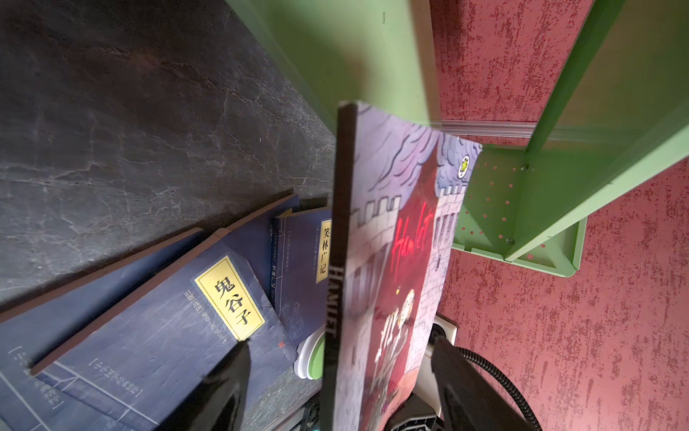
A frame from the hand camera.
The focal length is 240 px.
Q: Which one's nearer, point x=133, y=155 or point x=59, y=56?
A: Point x=59, y=56.
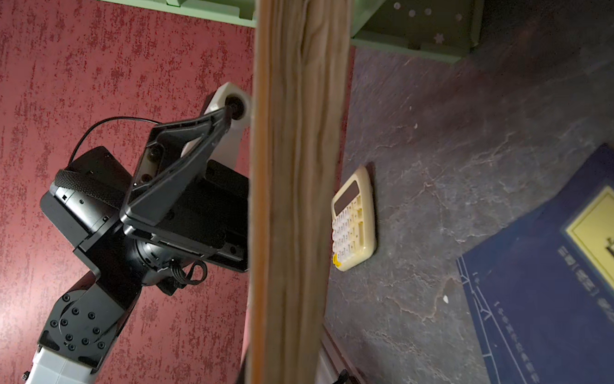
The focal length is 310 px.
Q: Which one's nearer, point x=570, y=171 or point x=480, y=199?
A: Point x=570, y=171.
